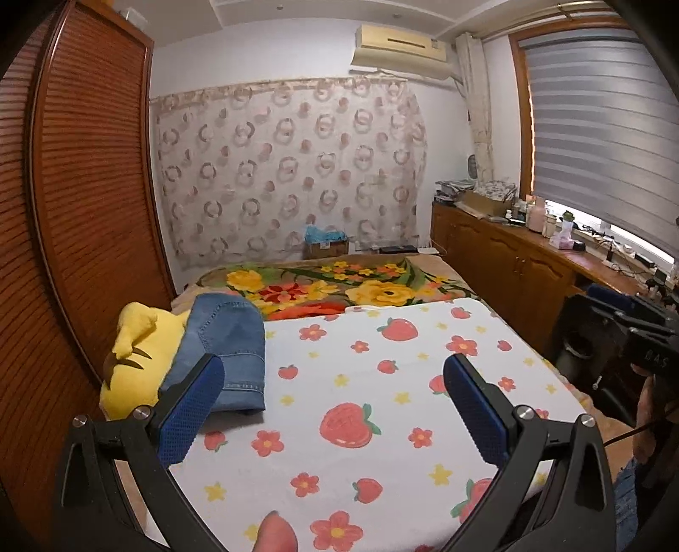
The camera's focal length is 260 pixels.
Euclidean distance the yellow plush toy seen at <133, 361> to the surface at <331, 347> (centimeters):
49.3
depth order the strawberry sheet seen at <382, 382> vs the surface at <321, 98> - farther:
surface at <321, 98>
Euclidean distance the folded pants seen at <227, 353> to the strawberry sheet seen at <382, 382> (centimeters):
25.9
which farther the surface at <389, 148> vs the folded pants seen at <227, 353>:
surface at <389, 148>
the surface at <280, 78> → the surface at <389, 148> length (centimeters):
110.6
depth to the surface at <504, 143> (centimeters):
161.0
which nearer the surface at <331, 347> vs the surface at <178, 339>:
surface at <331, 347>
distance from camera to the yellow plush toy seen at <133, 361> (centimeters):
48.6
